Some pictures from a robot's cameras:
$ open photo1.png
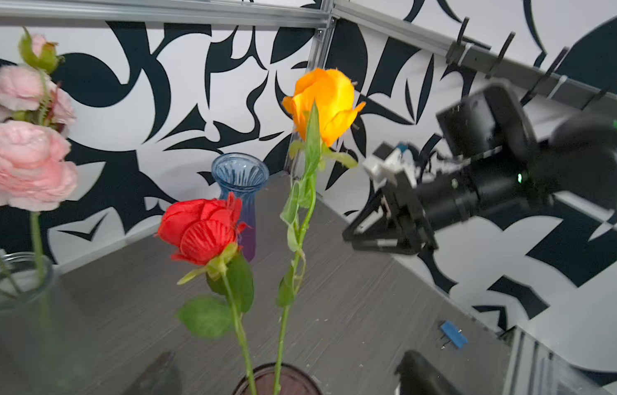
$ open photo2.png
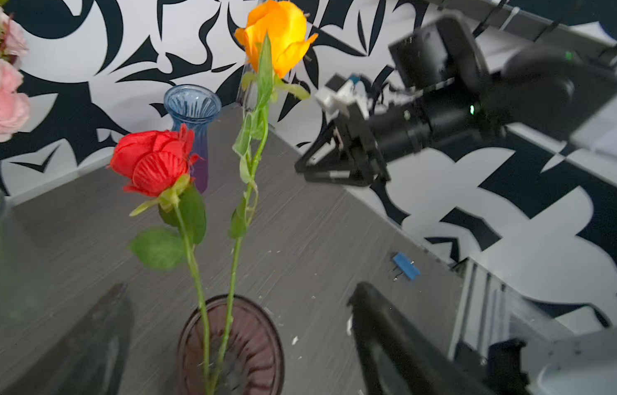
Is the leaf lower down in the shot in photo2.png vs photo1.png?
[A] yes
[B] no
[B] no
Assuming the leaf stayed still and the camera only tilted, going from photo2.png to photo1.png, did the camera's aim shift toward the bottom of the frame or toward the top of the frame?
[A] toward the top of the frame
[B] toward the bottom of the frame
[A] toward the top of the frame
